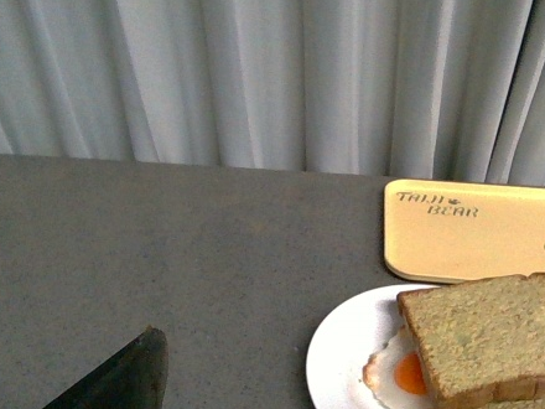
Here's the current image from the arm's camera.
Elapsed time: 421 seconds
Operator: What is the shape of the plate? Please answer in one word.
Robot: Round
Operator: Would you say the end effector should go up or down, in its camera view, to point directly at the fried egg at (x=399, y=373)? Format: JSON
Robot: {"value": "down"}
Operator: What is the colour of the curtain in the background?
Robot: Pale grey
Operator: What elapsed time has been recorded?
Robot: 421 seconds
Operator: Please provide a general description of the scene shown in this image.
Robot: A dark grey tabletop stands in front of a pale grey curtain. On the right side of the table, a white plate holds sliced bread and an egg with an orange yolk, with a yellow board bearing printed lettering behind it. A black part, likely belonging to the gripper, is visible at the lower left edge.
